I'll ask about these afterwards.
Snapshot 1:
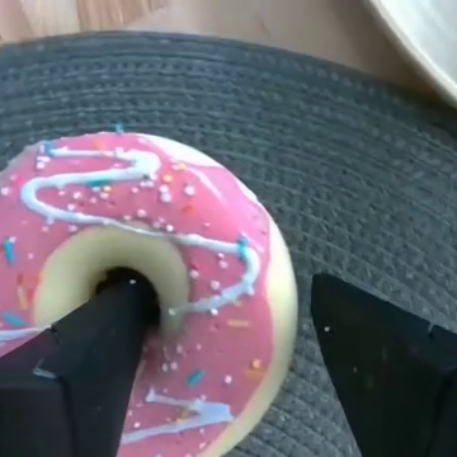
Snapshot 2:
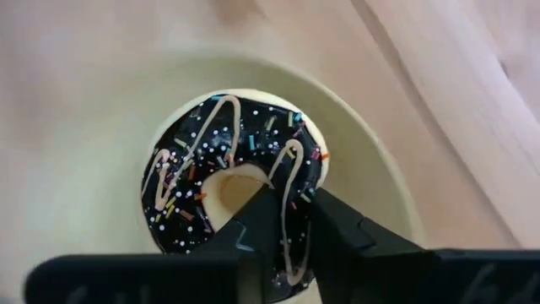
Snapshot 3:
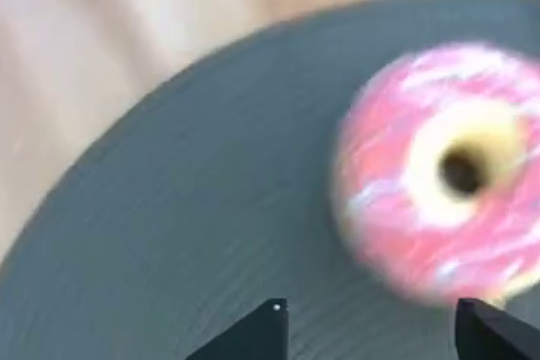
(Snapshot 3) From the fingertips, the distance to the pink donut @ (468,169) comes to 72 mm.
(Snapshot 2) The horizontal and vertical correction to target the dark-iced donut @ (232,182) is 24 mm to the left and 7 mm up.
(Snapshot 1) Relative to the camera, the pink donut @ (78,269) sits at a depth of 111 mm.
